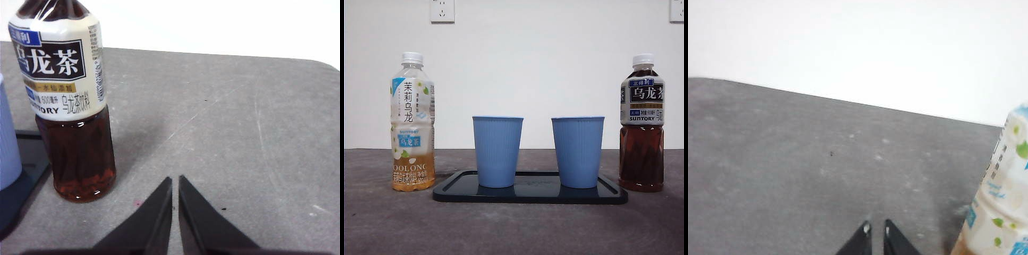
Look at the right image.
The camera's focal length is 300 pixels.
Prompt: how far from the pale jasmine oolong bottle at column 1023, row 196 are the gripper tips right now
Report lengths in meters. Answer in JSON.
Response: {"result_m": 0.134}

